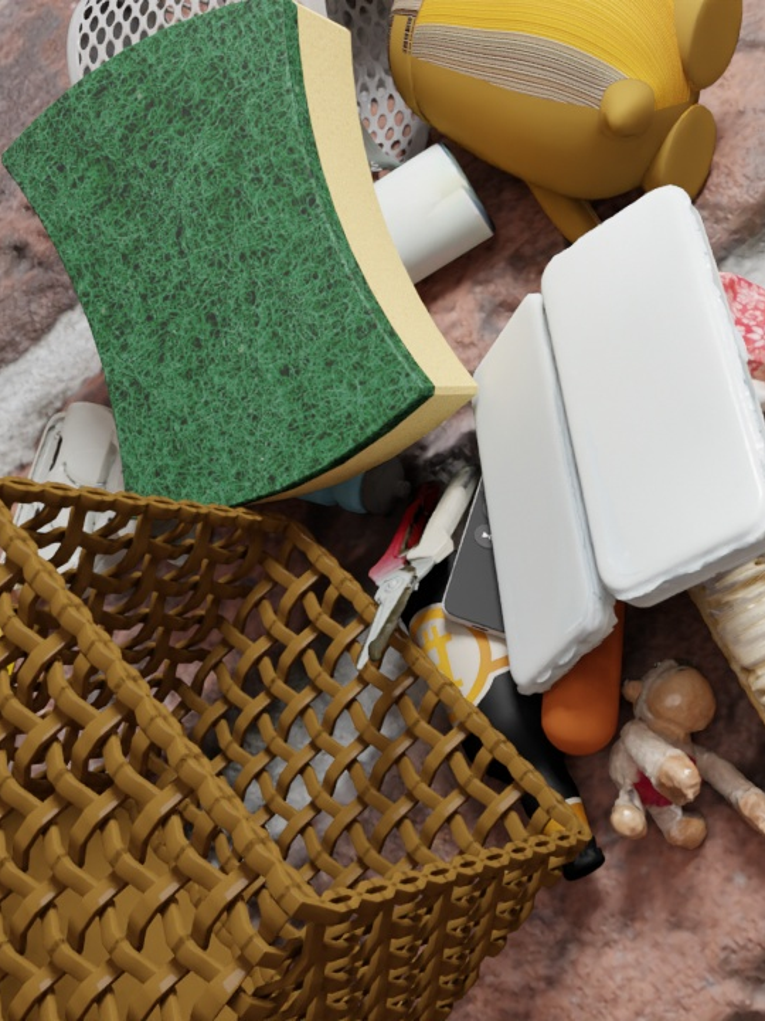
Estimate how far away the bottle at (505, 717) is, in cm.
68.8
